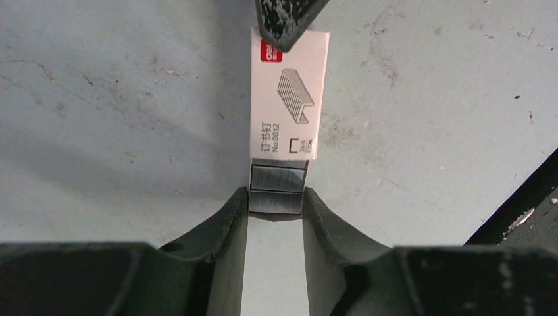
distance camera to the pale green table at pixel (99, 99) ... 13.3 cm
Distance (the pale green table at pixel (99, 99), the spot at pixel (204, 192)) ... 6.7 cm
depth reading for the spot at pixel (369, 214) ... 15.9 cm
